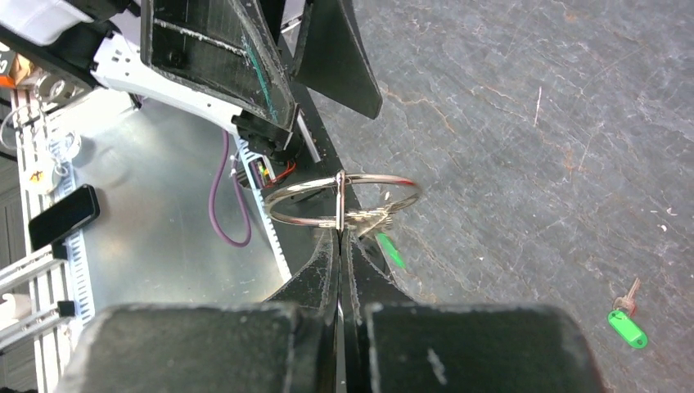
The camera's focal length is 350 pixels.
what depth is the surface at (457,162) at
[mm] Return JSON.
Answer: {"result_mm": 542}
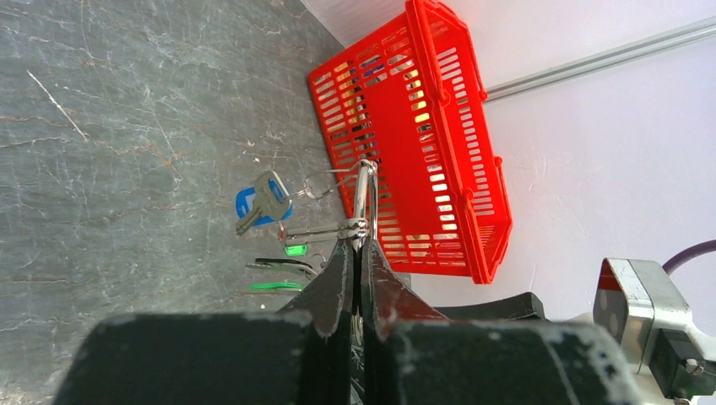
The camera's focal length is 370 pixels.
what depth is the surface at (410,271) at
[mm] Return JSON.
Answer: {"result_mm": 640}
